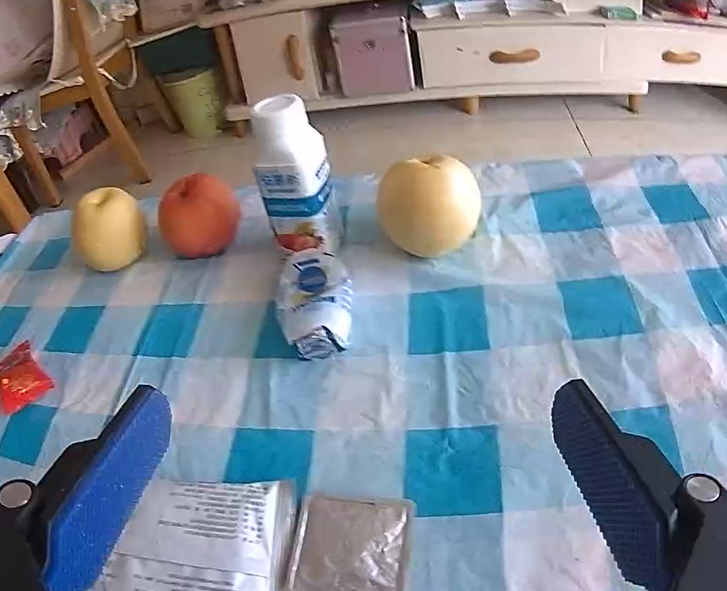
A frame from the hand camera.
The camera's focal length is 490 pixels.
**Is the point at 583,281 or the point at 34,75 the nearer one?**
That's the point at 583,281.

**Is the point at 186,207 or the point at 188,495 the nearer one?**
That's the point at 188,495.

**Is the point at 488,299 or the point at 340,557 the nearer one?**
That's the point at 340,557.

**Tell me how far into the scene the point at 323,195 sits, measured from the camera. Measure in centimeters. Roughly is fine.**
The depth is 37 centimetres.

